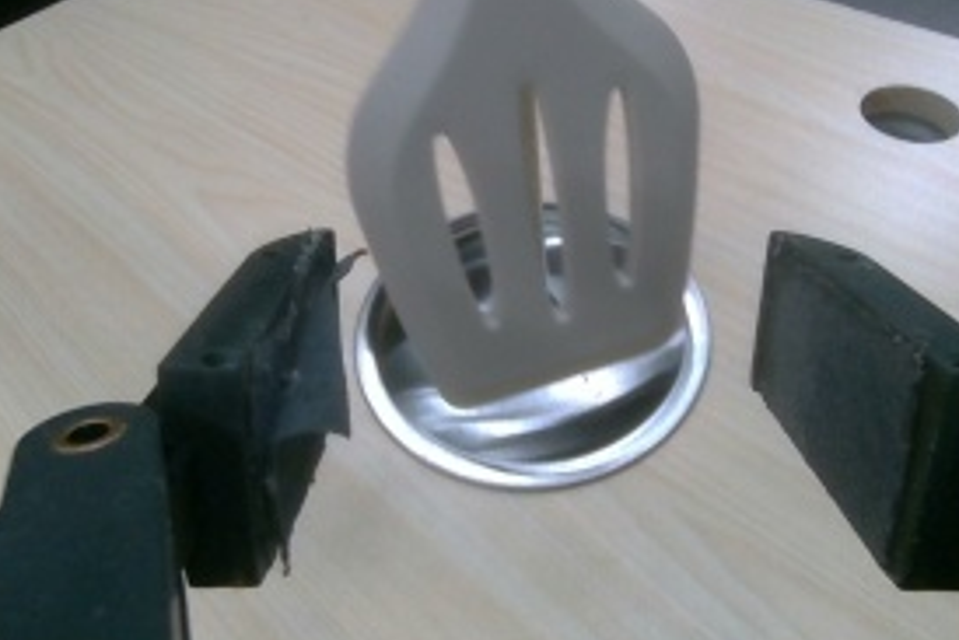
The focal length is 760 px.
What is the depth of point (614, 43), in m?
0.151
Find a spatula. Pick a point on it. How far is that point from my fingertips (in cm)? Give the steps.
Where the fingertips would meet: at (538, 274), depth ≈ 11.2 cm
Spatula: at (526, 47), depth ≈ 14.7 cm
Ahead = object depth - fingertip depth = 14.7 - 11.2 = 3.5 cm
Right of the fingertips ≈ 0.1 cm
Down from the fingertips ≈ -4.2 cm
Straight-line distance = √(ahead² + right² + down²) = √(3.5² + 0.1² + (-4.2)²) = 5.5 cm
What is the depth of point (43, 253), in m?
0.388
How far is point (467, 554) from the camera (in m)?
0.262
